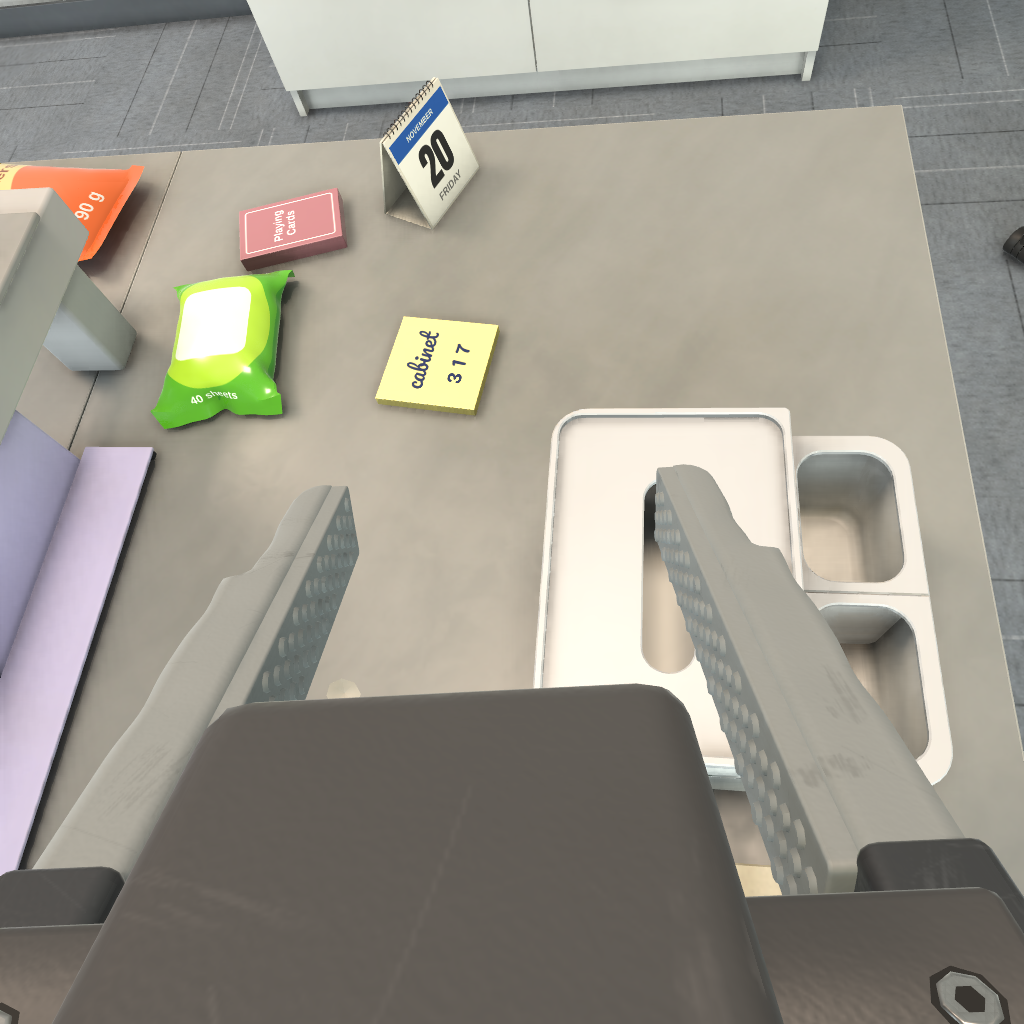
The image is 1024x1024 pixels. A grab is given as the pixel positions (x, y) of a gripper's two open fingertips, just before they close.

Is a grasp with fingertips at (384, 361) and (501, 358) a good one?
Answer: Yes

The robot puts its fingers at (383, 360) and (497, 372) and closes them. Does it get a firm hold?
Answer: Yes

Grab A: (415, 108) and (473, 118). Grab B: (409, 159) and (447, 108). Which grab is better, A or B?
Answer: A

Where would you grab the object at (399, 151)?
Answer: [[371, 168], [464, 112]]

